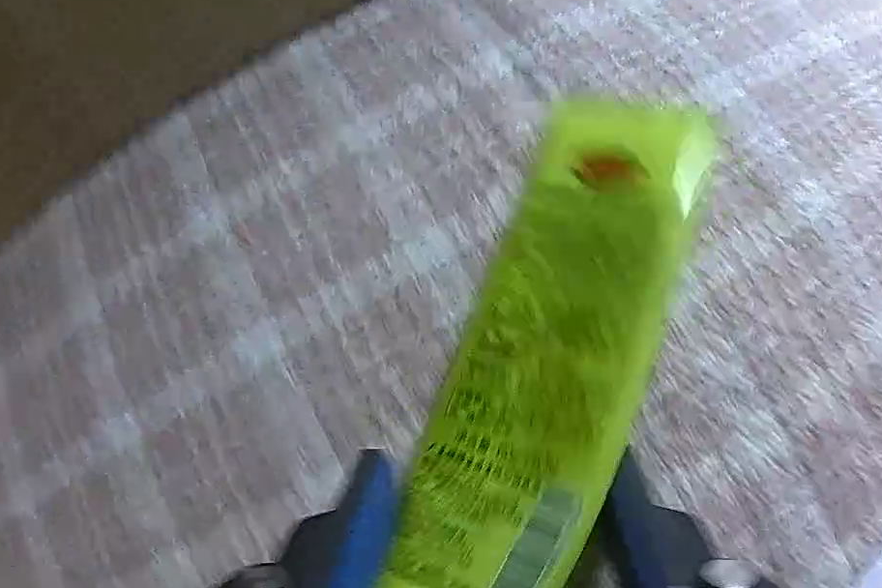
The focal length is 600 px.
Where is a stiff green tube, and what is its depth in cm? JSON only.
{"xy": [524, 440], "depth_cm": 8.5}
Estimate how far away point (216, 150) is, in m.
0.122
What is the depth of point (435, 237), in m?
0.113
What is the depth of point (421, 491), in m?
0.089
